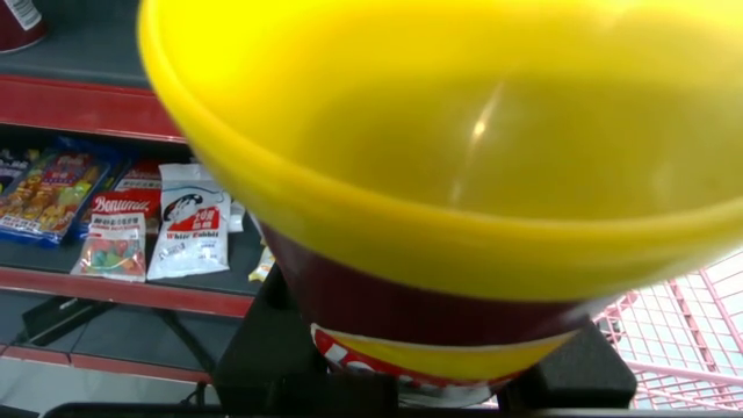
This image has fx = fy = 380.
Should a rope on the white packet at (189,253) be pulled rightwards to centre it in the frame?
a: yes
b: no
Answer: a: yes
If this photo were rotated 180 degrees, which side would the white packet at (189,253) be on, left or right?
a: left
b: right
Answer: b: right
